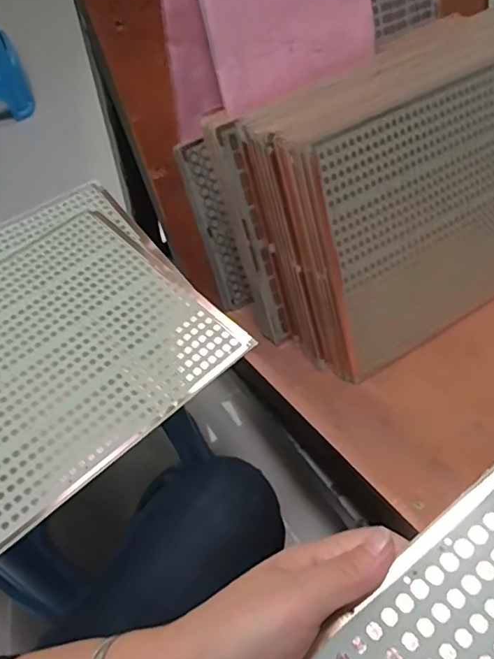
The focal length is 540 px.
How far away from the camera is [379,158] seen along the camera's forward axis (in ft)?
1.898

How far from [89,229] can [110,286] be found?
0.346ft

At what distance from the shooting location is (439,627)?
0.800ft

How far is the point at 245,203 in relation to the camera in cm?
65.3

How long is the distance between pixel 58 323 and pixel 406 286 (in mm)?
410

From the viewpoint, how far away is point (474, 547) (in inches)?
10.12

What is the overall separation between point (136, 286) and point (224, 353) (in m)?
0.134

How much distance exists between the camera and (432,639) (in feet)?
0.795

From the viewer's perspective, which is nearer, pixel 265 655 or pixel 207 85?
pixel 265 655

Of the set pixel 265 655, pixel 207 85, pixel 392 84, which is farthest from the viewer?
pixel 207 85

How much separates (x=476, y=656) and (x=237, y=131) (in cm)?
52.3

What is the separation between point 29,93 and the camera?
1.722 meters

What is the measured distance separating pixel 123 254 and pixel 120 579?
0.342 meters

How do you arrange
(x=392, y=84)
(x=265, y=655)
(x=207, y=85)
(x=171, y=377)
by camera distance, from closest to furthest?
(x=265, y=655), (x=171, y=377), (x=392, y=84), (x=207, y=85)

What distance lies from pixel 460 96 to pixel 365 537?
525 millimetres

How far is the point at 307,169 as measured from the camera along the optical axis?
1.801 feet

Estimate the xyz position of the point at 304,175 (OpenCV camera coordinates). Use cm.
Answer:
(5.8, -15.7, 55.4)

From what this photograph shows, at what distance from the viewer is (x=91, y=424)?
488mm

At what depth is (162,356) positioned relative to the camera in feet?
1.744

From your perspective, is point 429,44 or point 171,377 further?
point 429,44

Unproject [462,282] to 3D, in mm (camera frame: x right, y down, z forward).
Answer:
(281, -61, 716)

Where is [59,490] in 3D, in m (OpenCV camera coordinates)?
(-0.161, 0.138, 0.456)

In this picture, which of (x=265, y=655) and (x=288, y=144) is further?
(x=288, y=144)
